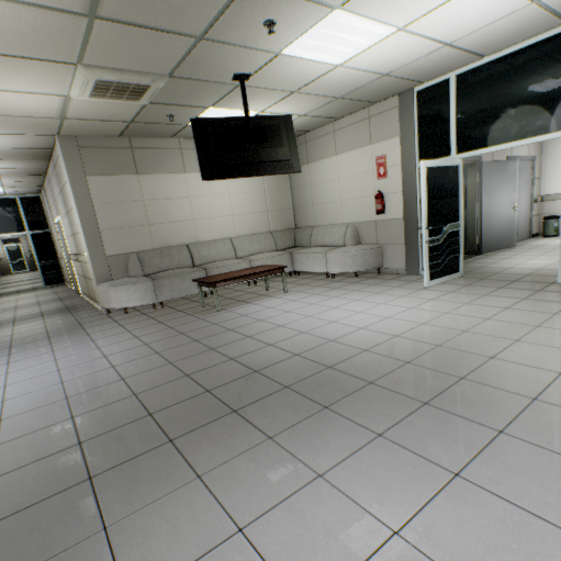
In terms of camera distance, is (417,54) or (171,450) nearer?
(171,450)

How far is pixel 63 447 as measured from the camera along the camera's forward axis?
249 centimetres

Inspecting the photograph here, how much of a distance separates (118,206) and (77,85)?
2880 mm

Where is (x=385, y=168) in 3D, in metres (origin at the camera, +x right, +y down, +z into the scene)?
(2.10, -2.18, 7.06)

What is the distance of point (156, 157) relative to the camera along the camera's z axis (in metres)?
7.60

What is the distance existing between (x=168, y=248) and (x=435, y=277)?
536 centimetres

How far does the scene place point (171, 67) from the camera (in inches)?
177

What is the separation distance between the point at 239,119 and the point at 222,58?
0.98m

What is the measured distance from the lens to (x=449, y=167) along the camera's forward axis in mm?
5777

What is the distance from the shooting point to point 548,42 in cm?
472

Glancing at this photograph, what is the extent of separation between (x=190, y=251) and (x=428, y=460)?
6.84 meters

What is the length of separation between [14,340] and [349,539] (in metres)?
6.43

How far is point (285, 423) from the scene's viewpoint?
7.85ft

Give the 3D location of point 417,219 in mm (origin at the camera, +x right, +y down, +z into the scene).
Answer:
(2617, -1144, 6684)

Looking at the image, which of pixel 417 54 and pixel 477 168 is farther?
pixel 477 168

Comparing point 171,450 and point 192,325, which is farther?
point 192,325

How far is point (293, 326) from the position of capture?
460 cm

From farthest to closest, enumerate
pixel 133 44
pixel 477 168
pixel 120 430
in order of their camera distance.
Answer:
pixel 477 168
pixel 133 44
pixel 120 430

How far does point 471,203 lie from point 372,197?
248 centimetres

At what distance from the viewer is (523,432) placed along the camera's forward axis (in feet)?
6.40

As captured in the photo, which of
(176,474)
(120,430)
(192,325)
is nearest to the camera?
(176,474)

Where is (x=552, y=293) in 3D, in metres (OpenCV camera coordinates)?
(3.61, 0.18, 4.50)

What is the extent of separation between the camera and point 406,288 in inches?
232
